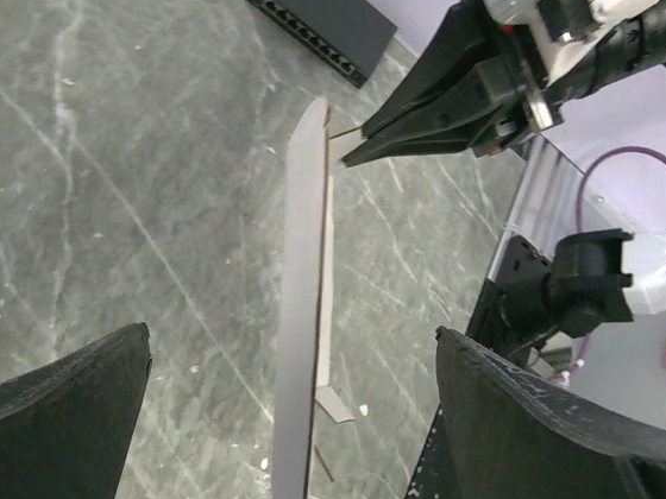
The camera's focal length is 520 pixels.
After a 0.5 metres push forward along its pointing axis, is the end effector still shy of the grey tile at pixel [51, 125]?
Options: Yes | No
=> No
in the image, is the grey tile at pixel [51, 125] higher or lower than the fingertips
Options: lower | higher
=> higher
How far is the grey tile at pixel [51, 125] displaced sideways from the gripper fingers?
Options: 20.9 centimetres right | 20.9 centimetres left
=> 20.9 centimetres left
